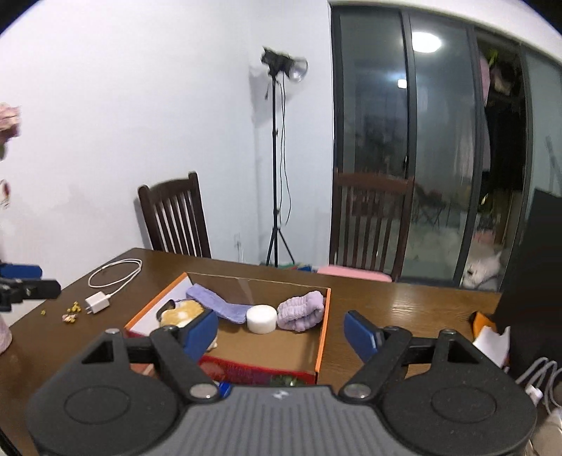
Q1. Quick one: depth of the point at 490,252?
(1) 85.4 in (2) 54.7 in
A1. (1) 85.4 in

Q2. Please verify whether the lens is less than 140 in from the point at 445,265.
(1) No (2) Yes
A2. (2) Yes

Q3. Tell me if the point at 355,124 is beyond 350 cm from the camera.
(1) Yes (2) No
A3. (2) No

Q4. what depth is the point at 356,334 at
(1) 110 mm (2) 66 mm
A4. (1) 110 mm

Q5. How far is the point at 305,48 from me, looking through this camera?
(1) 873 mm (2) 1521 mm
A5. (2) 1521 mm

